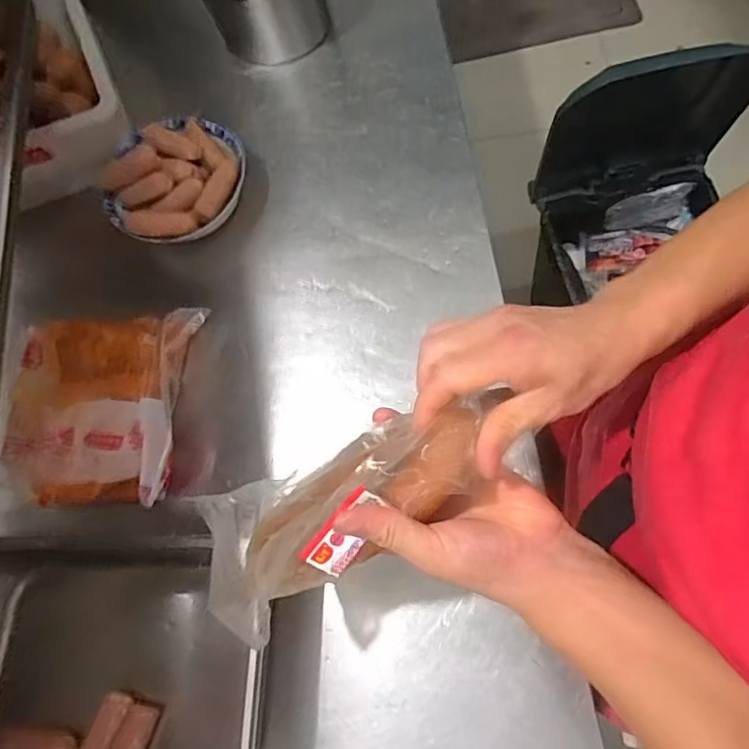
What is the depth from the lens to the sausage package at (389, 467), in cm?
38.7
